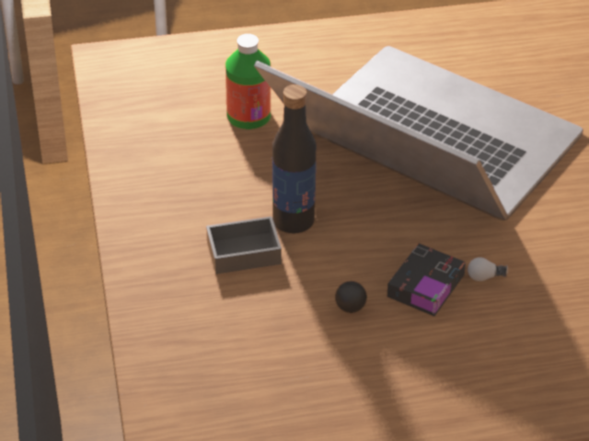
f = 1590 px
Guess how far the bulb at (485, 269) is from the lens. 2.15 m
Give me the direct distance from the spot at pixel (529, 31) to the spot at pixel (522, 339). 0.68 m
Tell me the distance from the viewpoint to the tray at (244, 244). 2.21 m
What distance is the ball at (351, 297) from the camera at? 2.09 m
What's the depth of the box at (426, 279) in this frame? 2.13 m
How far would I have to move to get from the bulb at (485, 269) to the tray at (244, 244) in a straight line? 0.33 m
